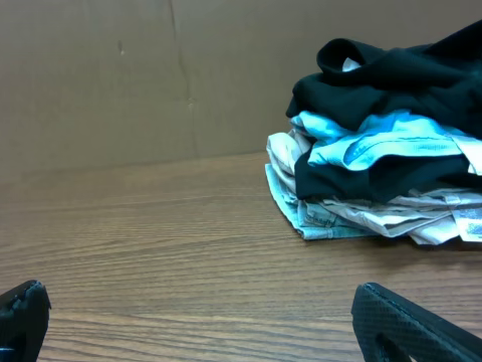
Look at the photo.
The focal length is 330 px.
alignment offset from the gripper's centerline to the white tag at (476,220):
Right by 0.26 m and down by 0.09 m
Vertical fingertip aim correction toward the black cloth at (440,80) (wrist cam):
Up
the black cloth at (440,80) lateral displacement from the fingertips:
Right by 0.22 m
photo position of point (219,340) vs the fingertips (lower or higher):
Lower
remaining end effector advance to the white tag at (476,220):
0.19 m
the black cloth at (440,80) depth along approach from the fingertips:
0.24 m
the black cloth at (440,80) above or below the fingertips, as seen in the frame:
Above
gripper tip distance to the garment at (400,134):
0.29 m
